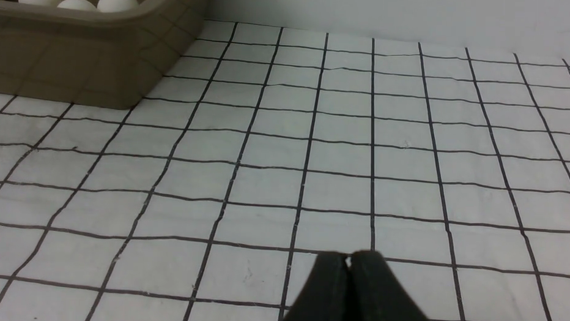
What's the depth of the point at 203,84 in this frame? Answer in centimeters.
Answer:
Roughly 48.8 cm from the viewpoint.
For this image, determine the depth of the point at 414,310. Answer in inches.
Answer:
Maybe 3.5 in.
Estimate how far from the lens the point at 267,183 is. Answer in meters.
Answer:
Roughly 0.379 m.
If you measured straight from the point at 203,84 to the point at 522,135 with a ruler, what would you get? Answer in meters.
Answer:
Roughly 0.271 m.
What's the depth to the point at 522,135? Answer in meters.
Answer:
I'd estimate 0.433 m.
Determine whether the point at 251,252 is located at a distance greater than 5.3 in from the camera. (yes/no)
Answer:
Yes.
